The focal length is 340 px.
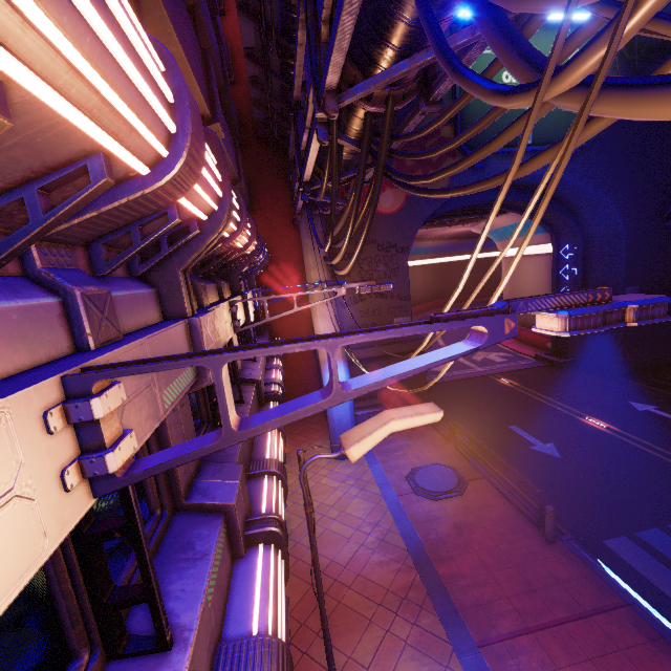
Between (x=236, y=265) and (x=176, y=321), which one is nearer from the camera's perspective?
(x=176, y=321)

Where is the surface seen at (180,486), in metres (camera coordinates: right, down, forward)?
(-1.78, 1.74, 3.86)

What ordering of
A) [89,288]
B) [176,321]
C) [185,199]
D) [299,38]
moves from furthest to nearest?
[299,38] > [176,321] > [185,199] > [89,288]

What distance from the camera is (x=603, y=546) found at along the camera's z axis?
9242 millimetres

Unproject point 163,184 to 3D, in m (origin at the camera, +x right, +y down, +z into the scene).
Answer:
(-1.05, -0.92, 2.04)

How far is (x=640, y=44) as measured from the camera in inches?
685

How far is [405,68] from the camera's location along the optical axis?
4.47m

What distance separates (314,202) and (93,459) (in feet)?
46.9

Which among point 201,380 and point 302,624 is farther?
point 302,624

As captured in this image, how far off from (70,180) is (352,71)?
5361 millimetres

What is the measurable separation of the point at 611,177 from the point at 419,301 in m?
36.9

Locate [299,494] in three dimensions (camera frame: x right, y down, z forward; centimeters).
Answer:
(-136, 596, 1259)

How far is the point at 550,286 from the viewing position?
26.1 m

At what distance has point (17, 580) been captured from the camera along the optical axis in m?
1.16

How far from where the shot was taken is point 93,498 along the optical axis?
162 cm

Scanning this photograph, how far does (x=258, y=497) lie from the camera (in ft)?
17.2

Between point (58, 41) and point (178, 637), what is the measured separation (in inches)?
142

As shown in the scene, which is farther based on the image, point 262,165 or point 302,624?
point 262,165

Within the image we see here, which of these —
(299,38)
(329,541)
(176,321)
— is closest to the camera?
(176,321)

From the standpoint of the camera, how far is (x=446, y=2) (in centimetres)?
382

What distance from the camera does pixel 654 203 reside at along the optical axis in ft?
63.3

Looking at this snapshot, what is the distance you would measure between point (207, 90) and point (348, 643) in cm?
1257

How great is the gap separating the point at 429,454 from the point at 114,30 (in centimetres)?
1516
